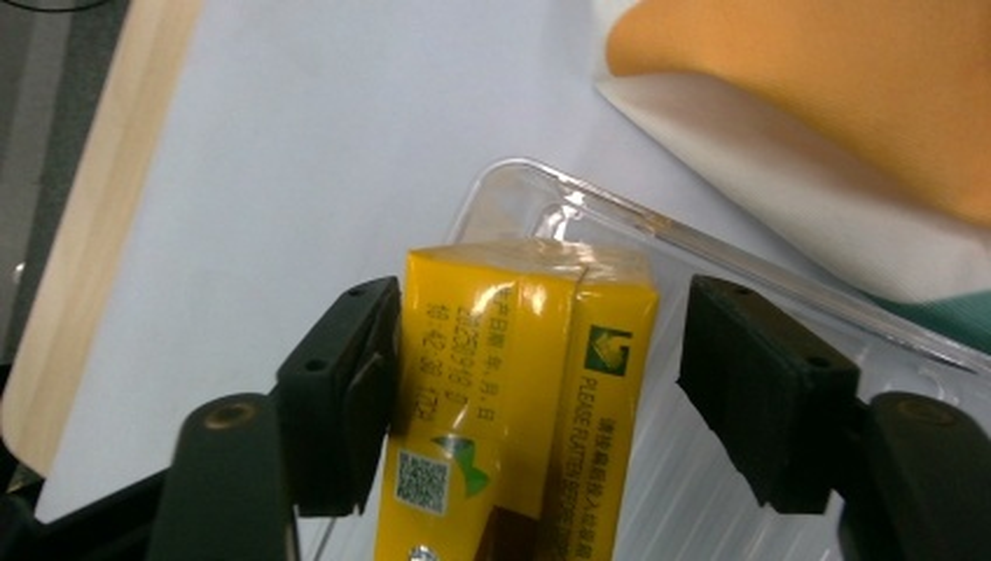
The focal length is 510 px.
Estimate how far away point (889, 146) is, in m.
0.123
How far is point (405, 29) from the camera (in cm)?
20.1
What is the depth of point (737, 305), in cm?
8.9
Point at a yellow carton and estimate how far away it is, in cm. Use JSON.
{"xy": [527, 309], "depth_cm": 7.3}
